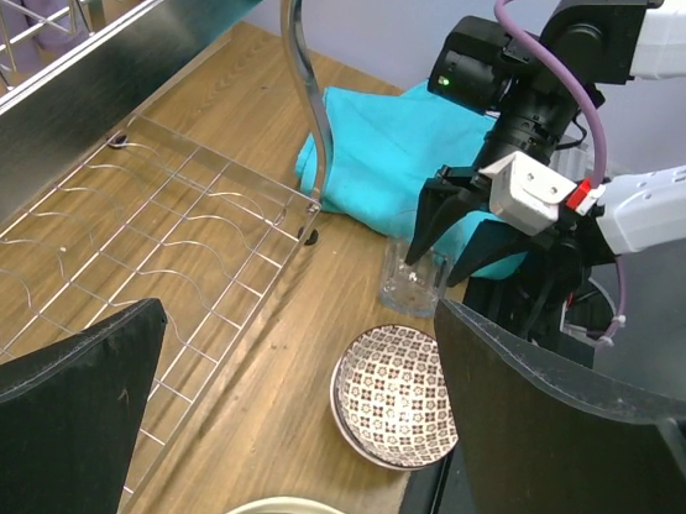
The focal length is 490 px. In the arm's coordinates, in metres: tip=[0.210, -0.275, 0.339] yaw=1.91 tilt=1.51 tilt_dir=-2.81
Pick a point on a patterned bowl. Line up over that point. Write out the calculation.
Patterned bowl: pixel (391, 403)
Going straight down, the gripper lands at: (246, 493)
Gap right in the picture ≈ 0.124 m
Gap up in the picture ≈ 0.074 m
Picture right, in the arm's axes = (cos(yaw), sin(yaw)) = (cos(1.91), sin(1.91)) = (-0.333, 0.943)
Picture up, in the arm's axes = (-sin(yaw), cos(yaw)) = (-0.943, -0.333)
Move = gap right × picture right + gap up × picture up = 0.124 × (-0.333, 0.943) + 0.074 × (-0.943, -0.333) = (-0.111, 0.092) m
New position = tip + move = (0.210, -0.275) + (-0.111, 0.092) = (0.099, -0.183) m
Length of the move = √((-0.111)² + 0.092²) = 0.144 m
Lined up before the move (within 0.02 m)? 0.144 ≥ 0.02, so no
